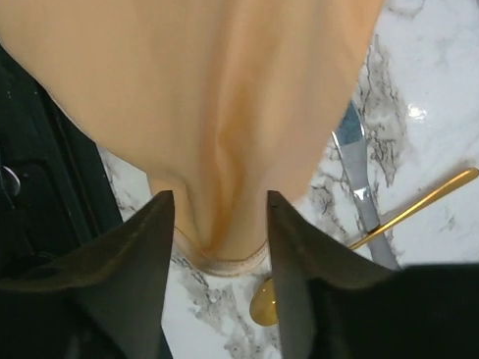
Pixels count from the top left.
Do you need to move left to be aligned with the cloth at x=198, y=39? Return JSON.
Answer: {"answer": true}
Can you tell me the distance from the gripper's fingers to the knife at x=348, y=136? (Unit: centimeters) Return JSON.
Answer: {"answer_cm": 15.9}
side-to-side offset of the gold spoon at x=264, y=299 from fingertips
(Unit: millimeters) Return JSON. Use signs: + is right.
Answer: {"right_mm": 30}
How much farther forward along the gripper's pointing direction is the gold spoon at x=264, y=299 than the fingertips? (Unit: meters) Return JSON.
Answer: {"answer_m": 0.026}
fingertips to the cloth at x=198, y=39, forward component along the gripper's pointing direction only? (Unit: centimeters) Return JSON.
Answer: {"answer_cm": 10.9}
